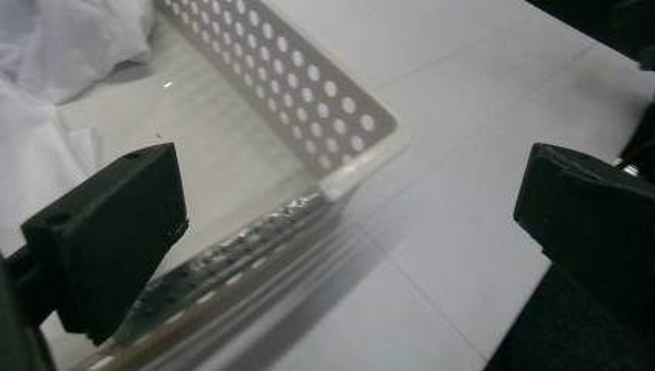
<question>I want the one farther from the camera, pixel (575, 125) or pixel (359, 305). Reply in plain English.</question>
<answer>For pixel (575, 125) versus pixel (359, 305), the deeper object is pixel (575, 125).</answer>
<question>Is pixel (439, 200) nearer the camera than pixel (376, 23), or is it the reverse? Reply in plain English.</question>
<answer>Of the two, pixel (439, 200) and pixel (376, 23), the one nearest the camera is pixel (439, 200).</answer>
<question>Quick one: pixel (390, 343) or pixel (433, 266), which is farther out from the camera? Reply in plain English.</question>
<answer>For pixel (433, 266) versus pixel (390, 343), the deeper object is pixel (433, 266).</answer>
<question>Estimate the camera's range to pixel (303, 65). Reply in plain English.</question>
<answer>From where the picture was taken, pixel (303, 65) is about 19.6 centimetres away.</answer>
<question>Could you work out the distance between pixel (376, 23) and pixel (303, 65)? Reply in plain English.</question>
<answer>The estimated distance from pixel (303, 65) to pixel (376, 23) is 24.1 centimetres.</answer>
